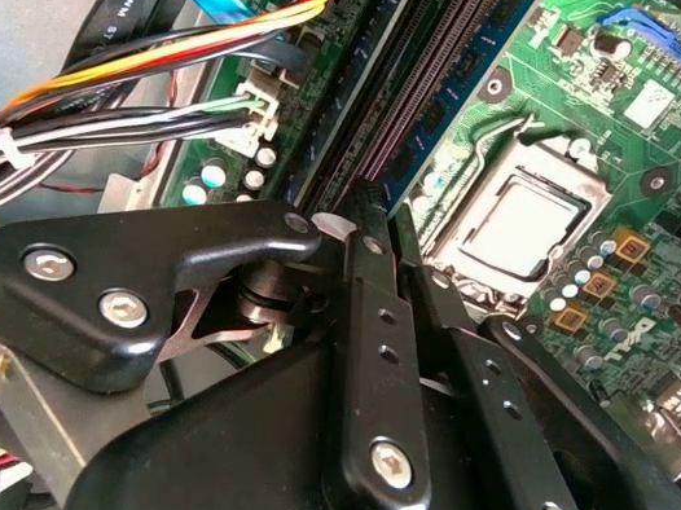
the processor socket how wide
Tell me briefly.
Probably around 6 centimeters.

